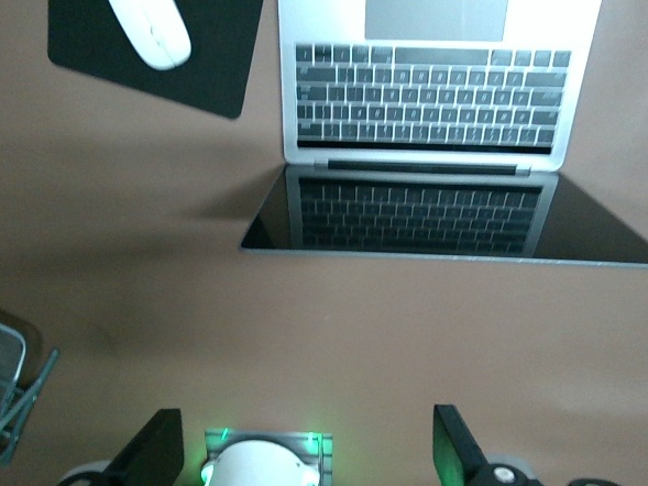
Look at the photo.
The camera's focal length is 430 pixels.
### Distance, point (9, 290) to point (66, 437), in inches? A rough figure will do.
around 10 inches

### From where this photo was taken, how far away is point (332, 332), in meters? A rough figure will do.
around 0.56 meters

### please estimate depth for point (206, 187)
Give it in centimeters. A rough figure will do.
around 50 centimeters

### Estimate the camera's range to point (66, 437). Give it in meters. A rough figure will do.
around 0.67 meters

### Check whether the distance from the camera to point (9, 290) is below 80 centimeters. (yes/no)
yes

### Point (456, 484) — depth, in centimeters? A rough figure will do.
around 12 centimeters

